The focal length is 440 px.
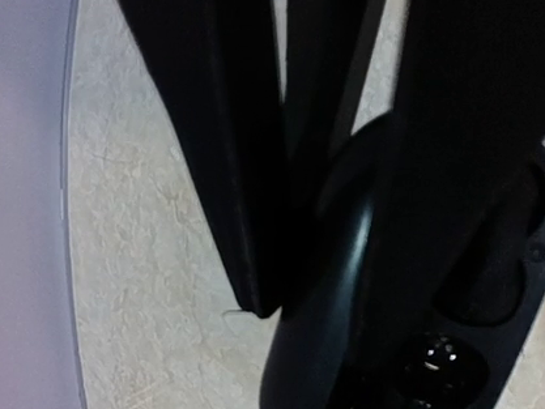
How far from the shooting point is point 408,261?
0.140 ft

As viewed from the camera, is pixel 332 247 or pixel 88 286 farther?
pixel 88 286

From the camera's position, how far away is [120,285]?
21.08 inches

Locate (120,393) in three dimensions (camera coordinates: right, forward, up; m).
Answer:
(-0.219, 0.574, -0.269)

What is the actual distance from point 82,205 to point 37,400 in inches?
12.96

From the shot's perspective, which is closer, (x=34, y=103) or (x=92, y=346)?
(x=34, y=103)

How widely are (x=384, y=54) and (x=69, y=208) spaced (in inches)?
18.18

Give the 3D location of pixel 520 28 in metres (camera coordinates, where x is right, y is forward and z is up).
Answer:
(0.017, 0.025, 0.012)

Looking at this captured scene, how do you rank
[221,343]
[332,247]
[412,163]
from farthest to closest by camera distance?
1. [221,343]
2. [332,247]
3. [412,163]

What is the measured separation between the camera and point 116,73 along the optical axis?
49.9 cm

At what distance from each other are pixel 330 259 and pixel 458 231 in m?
0.021

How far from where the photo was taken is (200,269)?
0.459 metres

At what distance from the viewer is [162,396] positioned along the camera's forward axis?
0.524m

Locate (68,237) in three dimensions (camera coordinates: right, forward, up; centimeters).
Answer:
(-29.1, 59.1, -4.6)

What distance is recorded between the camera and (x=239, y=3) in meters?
0.036

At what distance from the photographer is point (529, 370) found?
295mm

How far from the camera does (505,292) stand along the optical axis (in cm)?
5.9

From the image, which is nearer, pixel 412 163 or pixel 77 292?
pixel 412 163

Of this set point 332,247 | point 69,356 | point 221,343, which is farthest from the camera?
point 69,356

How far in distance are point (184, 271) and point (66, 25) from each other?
1.307 ft

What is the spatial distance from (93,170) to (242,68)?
548 mm

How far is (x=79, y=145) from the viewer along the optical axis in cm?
55.3

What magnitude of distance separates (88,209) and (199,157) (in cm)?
55.8
